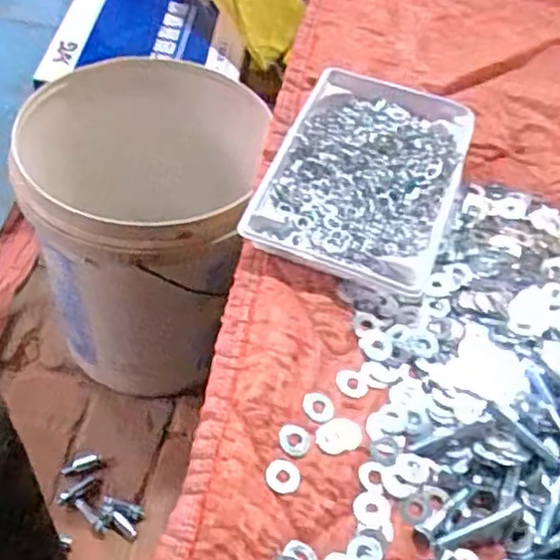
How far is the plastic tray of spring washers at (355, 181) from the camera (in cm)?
60.4
